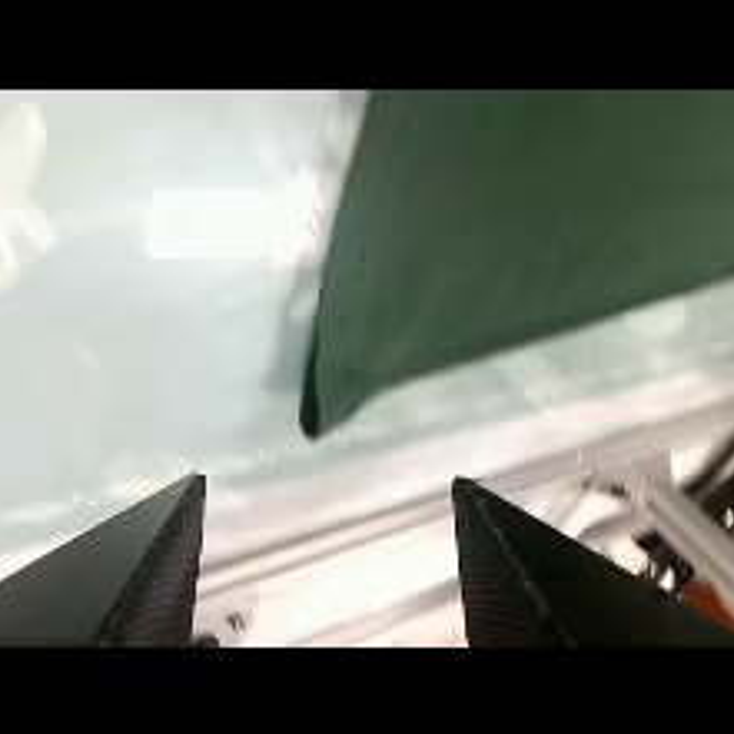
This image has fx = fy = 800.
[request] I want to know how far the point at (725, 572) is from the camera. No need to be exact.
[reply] 17 in
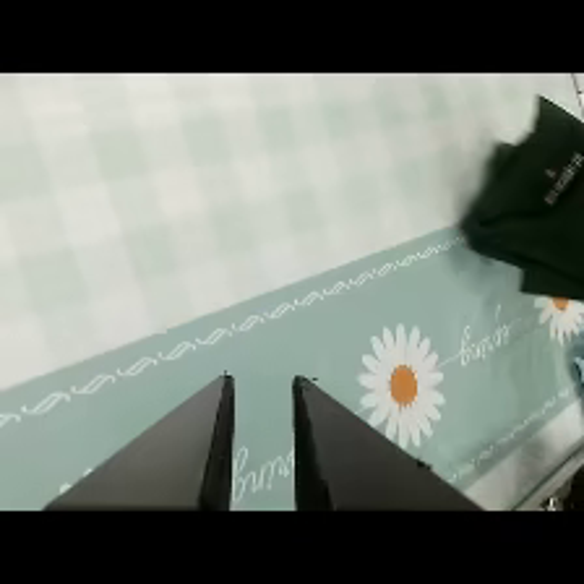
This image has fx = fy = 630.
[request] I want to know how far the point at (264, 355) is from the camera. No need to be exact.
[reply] 21 in
